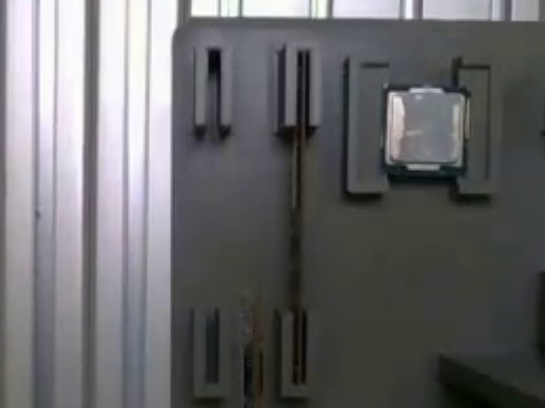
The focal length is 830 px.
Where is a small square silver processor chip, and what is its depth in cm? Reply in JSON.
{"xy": [424, 116], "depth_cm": 33.9}
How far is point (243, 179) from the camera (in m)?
0.351
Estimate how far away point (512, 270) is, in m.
0.357
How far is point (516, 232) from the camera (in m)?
0.355
